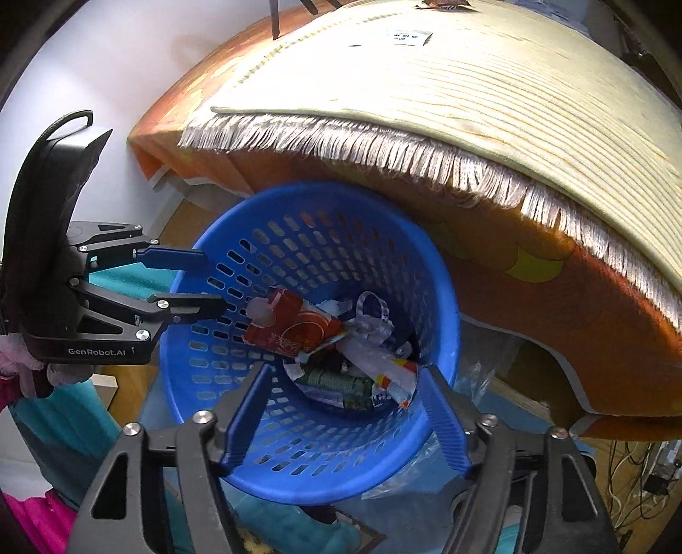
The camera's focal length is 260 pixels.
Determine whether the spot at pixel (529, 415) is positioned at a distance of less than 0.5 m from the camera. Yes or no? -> Yes
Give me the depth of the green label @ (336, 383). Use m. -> That's 0.339 m.
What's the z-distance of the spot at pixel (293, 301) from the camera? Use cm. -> I'd estimate 33.3 cm.
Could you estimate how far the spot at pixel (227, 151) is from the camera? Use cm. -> 19.0 cm.
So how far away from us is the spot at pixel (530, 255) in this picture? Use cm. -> Roughly 11.5 cm from the viewpoint.
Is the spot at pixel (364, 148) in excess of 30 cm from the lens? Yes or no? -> No
